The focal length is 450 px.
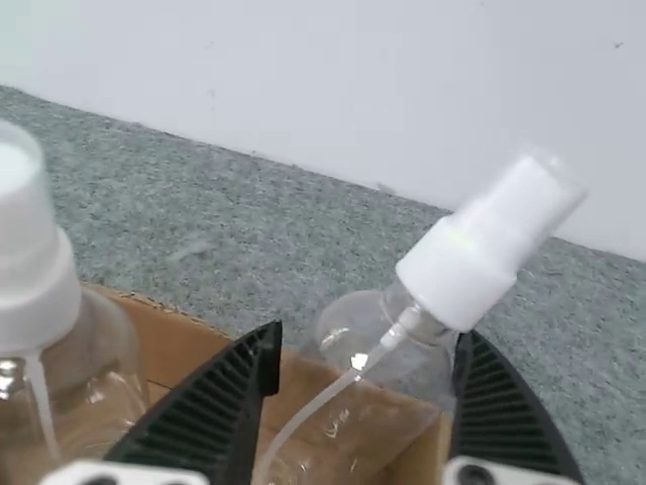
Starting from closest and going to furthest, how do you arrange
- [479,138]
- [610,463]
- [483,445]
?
[483,445]
[610,463]
[479,138]

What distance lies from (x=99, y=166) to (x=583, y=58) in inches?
12.08

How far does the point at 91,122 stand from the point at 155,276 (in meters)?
0.16

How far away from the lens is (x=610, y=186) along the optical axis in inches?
11.56

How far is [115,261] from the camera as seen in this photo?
0.842 feet

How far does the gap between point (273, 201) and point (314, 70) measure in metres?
0.09

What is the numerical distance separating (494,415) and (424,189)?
25.5 cm

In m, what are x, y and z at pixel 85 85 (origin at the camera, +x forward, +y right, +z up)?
(0.334, -0.180, 0.115)

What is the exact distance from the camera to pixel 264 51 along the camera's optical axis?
0.957 ft

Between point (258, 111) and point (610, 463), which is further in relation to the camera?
point (258, 111)

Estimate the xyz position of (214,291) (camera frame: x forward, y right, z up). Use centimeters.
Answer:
(25.1, -6.5, -2.6)

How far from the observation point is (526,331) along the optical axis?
26.1 centimetres

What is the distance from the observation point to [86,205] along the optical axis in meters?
0.28

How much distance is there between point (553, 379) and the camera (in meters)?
0.24

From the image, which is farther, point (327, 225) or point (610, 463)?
point (327, 225)

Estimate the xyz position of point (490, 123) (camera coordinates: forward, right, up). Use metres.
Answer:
(0.287, 0.099, 0.075)

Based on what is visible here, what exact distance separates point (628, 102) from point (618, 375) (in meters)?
0.15

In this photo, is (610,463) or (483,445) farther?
(610,463)

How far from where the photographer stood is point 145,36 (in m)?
0.30

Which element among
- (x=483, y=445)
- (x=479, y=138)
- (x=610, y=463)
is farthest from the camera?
(x=479, y=138)

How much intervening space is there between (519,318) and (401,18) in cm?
18.7

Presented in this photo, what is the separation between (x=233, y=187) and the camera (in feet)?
1.02

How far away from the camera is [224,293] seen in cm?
25.1
